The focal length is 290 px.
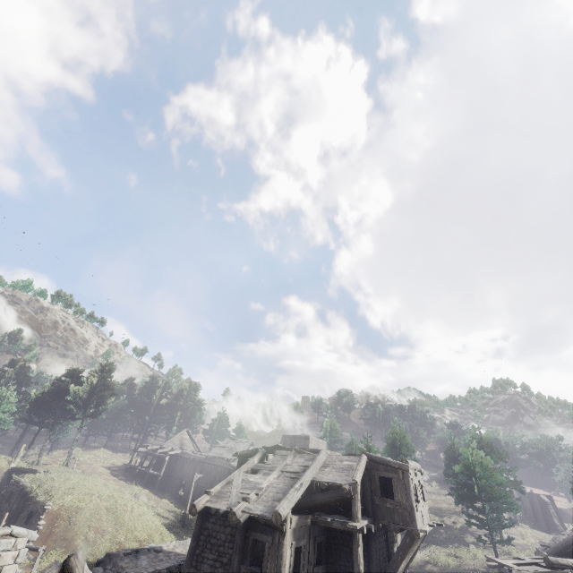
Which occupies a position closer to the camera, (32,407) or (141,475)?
(32,407)

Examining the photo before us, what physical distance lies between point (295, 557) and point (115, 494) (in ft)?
63.8

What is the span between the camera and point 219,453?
4162cm

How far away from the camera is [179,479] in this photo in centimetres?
4059

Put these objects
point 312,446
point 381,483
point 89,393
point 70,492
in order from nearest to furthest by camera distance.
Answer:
point 381,483, point 70,492, point 312,446, point 89,393

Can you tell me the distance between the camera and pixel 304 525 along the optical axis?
13.9 meters

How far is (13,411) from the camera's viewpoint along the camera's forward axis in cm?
4441

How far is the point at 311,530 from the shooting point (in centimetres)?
1430

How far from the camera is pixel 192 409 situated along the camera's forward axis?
64000 millimetres

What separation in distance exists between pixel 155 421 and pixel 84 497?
4115 centimetres

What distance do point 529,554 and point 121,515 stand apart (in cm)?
4038

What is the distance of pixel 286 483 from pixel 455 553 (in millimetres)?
24731

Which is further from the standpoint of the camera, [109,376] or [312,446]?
[109,376]

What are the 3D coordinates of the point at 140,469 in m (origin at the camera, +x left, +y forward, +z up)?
(21.22, 41.53, -26.54)

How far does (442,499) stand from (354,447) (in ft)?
73.3

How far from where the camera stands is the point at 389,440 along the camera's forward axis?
115ft

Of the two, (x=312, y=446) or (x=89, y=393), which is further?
(x=89, y=393)

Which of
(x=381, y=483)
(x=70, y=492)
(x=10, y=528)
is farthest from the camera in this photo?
(x=70, y=492)

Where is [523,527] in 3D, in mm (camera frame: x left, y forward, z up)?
(-31797, 38469, -32398)

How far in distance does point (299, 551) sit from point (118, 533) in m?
17.9

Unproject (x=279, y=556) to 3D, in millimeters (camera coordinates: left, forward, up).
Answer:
(285, 12172, -11468)

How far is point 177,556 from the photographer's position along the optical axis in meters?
21.3

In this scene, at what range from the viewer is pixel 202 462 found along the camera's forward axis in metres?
40.7
